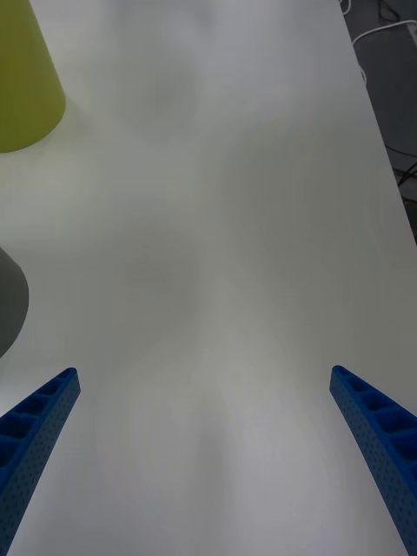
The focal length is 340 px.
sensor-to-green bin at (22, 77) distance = 0.399 m.
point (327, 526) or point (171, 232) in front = Point (327, 526).
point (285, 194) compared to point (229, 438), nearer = Point (229, 438).
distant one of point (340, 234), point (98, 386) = Point (340, 234).
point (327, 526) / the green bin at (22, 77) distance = 0.558 m.
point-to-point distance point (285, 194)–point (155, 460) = 0.320 m.
